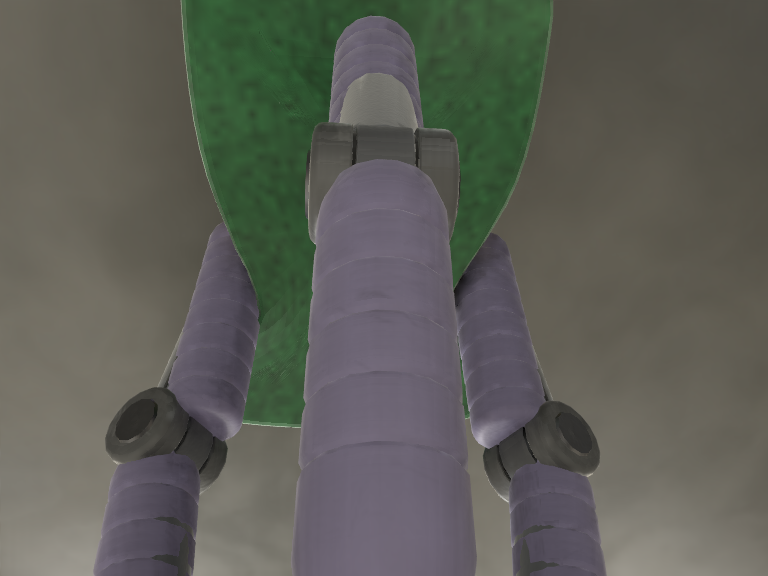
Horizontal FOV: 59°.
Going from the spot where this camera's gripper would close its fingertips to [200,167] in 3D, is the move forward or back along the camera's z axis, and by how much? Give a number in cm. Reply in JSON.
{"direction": "forward", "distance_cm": 4.3}

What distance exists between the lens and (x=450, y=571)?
0.150 feet

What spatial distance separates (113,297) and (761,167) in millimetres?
183

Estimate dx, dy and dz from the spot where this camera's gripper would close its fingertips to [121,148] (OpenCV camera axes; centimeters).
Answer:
(-6.2, -2.3, 3.9)

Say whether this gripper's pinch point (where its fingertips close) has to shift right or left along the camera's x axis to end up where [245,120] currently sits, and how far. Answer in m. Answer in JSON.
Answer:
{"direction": "left", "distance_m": 0.021}

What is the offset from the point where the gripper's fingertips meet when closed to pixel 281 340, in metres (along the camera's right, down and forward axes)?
(-0.017, 0.022, 0.004)

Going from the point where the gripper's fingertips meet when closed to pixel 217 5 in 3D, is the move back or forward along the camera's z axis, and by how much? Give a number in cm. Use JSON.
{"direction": "back", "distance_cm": 1.9}

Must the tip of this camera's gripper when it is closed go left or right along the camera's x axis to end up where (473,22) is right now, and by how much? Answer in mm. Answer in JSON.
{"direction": "right", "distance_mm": 19}

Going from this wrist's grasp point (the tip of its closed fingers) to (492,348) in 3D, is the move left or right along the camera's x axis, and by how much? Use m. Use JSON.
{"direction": "right", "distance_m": 0.023}

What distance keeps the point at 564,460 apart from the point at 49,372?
152 mm

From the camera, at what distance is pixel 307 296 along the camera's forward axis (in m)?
0.133

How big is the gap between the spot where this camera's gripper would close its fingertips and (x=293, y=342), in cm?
2.8

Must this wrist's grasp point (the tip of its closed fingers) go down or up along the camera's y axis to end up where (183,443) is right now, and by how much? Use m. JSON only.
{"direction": "down", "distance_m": 0.037}

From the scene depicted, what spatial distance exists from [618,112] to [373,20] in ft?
0.301

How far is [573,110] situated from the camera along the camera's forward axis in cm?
17.6

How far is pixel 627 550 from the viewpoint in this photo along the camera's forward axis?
245 mm

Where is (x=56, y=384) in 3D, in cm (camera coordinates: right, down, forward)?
(-9.5, 2.8, 19.6)

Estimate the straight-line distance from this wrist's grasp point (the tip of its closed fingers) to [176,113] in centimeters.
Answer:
6.8

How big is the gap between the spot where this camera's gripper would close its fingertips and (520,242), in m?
0.073

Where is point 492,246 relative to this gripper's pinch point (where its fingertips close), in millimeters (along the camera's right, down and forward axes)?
(27, 3, 12)
